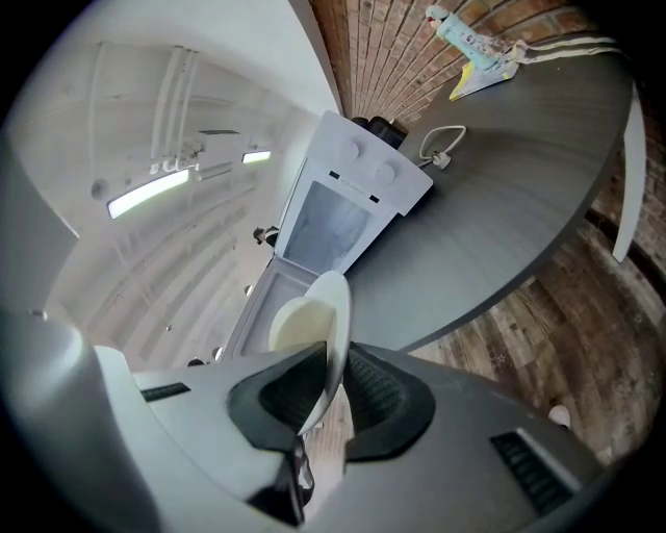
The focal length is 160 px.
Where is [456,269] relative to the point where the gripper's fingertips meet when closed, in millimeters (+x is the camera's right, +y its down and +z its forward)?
(164, -48, 69)

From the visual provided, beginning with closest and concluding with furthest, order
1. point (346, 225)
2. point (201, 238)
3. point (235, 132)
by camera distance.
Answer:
point (346, 225), point (235, 132), point (201, 238)

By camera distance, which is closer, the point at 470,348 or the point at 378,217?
the point at 378,217

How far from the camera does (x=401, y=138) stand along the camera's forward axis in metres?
1.179

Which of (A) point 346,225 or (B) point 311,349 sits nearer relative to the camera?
(B) point 311,349

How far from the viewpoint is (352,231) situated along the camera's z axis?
1.497ft

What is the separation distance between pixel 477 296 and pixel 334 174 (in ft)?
1.083

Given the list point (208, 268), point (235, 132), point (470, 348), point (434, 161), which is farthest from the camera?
point (208, 268)

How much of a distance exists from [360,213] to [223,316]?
6.325 m

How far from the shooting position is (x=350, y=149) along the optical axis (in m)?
0.239

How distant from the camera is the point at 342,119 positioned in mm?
209

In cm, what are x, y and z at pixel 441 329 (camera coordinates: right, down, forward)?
(12.9, 7.8, 16.2)

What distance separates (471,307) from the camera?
13.6 centimetres

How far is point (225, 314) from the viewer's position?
4.854 meters

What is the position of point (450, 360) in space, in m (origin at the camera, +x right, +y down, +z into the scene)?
(0.626, 0.523, 0.667)

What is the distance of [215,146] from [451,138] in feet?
9.609

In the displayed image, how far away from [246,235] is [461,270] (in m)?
6.054

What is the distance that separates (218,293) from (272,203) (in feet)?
12.088

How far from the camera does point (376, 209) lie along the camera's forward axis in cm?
35.5

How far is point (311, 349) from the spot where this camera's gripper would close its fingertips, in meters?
0.016

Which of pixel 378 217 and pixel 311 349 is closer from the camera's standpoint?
pixel 311 349

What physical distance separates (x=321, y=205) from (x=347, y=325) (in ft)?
1.144

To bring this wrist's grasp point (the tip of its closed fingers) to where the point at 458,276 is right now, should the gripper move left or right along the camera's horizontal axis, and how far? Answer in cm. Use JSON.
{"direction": "right", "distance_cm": 16.2}

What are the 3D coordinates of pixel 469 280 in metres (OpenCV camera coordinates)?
(0.157, 0.018, 0.151)

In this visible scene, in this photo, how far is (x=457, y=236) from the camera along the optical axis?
191 millimetres

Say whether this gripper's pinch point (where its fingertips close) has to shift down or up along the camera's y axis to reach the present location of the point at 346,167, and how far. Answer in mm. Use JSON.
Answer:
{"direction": "up", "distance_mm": 242}

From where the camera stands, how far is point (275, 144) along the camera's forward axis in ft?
12.358
